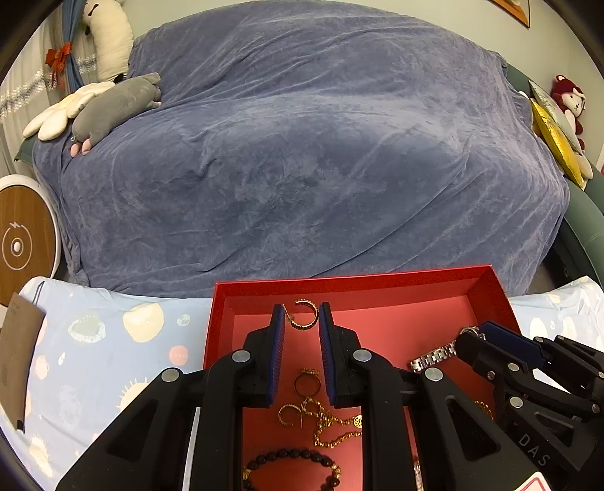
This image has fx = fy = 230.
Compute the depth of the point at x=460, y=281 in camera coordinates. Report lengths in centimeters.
18.0 centimeters.
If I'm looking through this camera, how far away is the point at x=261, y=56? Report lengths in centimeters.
62.6 centimeters.
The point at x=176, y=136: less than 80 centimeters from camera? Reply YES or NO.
YES.
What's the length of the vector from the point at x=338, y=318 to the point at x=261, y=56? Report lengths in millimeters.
919 millimeters.
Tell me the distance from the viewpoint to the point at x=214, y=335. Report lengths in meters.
0.142 meters.
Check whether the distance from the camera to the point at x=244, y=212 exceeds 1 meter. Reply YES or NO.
NO.
